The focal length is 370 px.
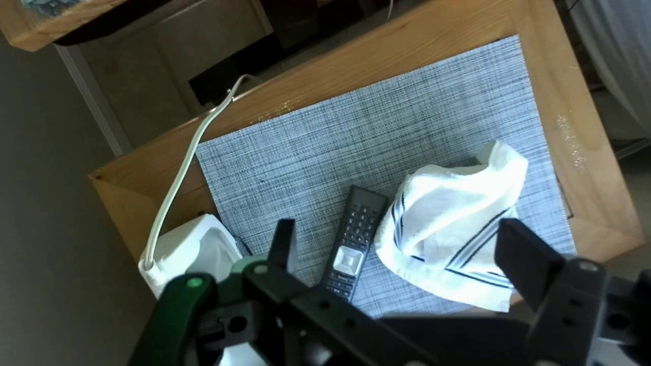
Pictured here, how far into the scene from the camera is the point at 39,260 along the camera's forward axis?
675 mm

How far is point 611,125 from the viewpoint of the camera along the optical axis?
2.805 ft

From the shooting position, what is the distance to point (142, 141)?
1155 millimetres

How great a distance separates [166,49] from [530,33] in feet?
3.316

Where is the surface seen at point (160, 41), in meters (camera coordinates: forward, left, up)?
(1.124, 0.501, 0.434)

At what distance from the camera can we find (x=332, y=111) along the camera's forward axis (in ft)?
1.616

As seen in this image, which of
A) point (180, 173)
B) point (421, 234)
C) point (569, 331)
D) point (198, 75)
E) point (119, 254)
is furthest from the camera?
point (198, 75)

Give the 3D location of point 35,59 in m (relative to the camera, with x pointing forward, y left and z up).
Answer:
(0.912, 0.712, 0.309)

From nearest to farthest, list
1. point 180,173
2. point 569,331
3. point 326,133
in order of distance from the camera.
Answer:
point 569,331 → point 180,173 → point 326,133

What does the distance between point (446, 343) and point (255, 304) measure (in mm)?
55

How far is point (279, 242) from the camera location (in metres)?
0.136

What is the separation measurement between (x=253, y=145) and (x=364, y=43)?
198 mm

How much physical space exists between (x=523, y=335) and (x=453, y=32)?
470mm

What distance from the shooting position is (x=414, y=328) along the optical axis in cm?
9.1

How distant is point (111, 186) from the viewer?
0.512 metres

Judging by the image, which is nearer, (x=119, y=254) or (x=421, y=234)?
(x=421, y=234)

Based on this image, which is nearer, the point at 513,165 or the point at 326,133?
the point at 513,165

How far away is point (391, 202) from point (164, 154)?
1.030ft

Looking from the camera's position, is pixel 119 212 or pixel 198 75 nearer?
pixel 119 212

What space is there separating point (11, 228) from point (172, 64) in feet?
2.159

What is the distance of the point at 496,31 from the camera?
0.480 metres

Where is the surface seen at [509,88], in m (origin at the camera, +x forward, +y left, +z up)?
(0.488, -0.238, 0.127)

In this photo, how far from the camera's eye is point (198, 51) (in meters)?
1.122
